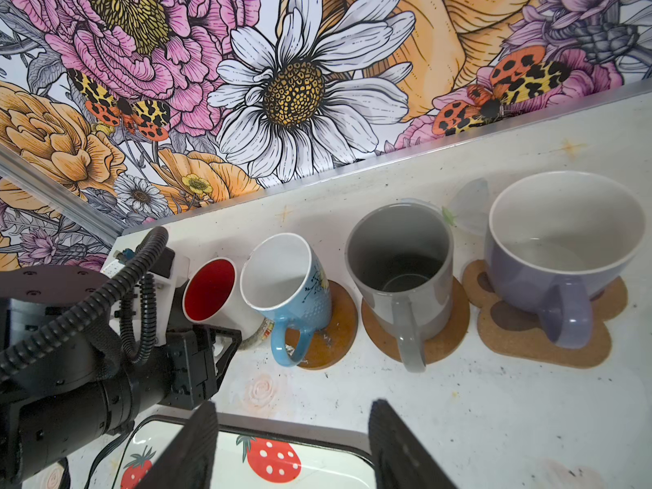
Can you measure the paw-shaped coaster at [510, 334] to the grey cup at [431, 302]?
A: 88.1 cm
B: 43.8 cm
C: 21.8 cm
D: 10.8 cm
D

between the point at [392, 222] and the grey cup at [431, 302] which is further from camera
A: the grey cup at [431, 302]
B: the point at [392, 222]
B

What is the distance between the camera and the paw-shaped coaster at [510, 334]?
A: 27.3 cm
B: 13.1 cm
A

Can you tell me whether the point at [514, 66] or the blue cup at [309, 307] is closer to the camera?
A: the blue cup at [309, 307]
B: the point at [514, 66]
A

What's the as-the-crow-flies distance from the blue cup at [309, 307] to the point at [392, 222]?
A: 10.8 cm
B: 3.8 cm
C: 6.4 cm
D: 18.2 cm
A

